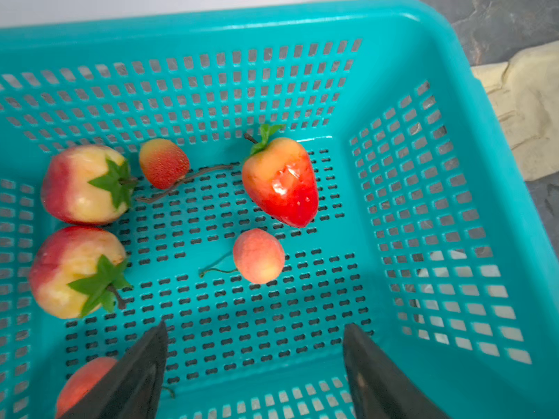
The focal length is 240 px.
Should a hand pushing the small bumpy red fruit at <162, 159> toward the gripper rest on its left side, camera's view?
yes
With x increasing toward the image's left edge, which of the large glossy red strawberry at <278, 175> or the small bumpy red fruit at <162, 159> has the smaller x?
the large glossy red strawberry
